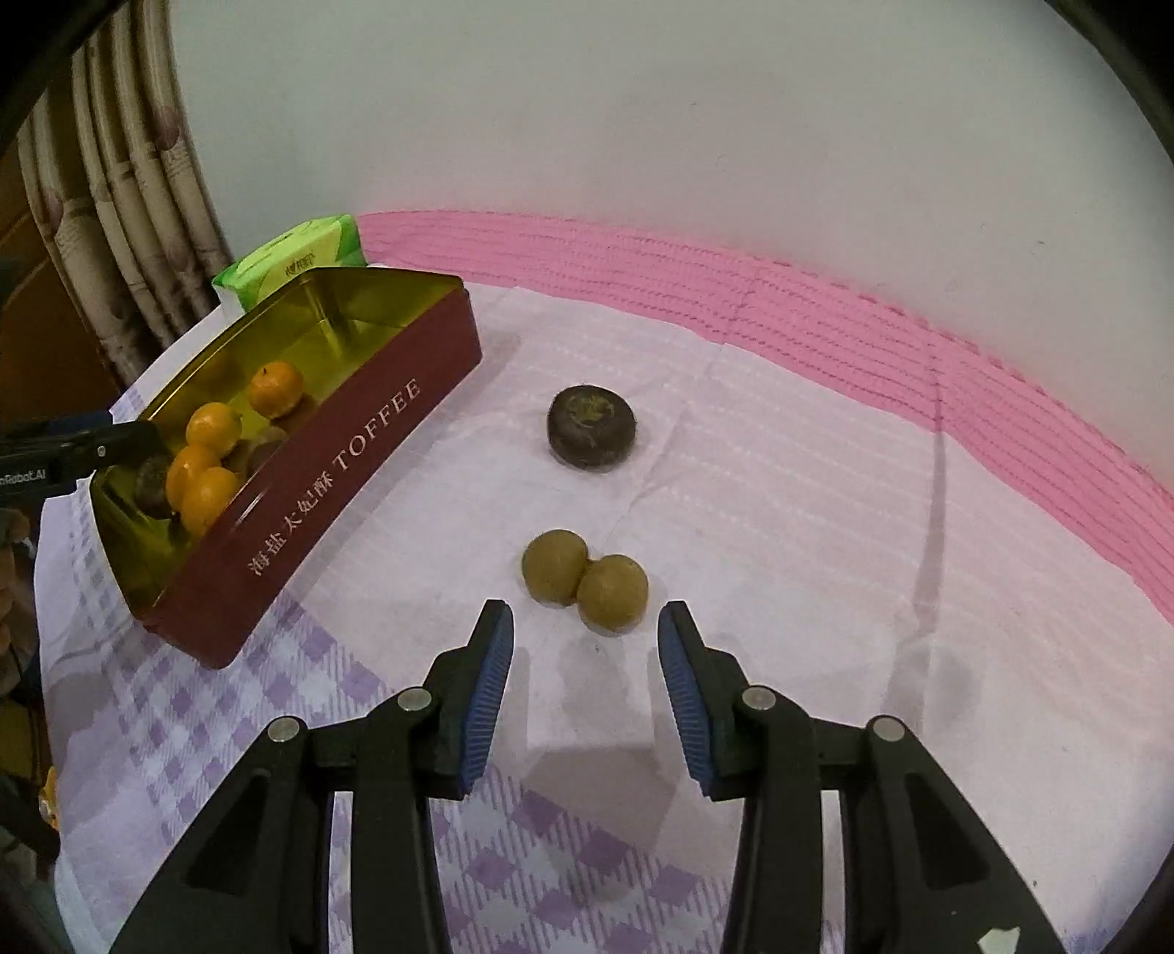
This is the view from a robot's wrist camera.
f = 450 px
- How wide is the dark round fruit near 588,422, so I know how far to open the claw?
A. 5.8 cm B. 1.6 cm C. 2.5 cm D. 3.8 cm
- D
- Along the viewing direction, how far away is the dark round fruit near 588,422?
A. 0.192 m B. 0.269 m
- A
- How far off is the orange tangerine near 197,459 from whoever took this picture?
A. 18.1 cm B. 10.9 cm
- A
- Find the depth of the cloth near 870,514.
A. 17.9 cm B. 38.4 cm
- A
